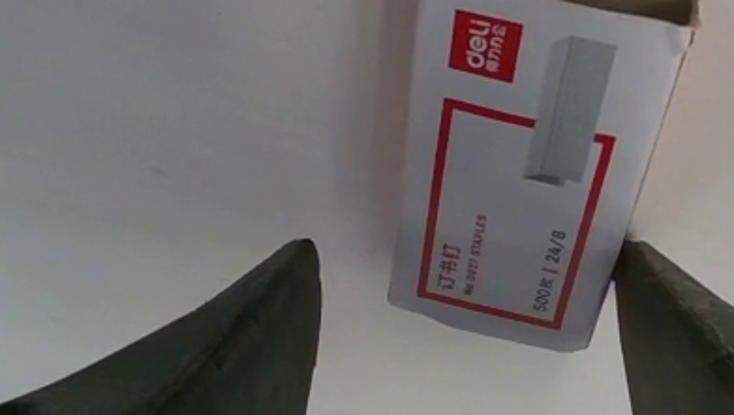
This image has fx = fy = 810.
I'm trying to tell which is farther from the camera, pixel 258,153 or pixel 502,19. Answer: pixel 258,153
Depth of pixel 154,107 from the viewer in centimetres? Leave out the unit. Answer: 15.6
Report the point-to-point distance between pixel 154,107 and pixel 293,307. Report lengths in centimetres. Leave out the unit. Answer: 5.0
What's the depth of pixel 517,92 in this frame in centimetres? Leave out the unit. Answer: 11.7
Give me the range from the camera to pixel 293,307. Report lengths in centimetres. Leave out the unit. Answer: 13.2
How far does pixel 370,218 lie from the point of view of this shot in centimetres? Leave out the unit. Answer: 15.9
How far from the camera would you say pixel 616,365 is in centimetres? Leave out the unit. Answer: 16.6
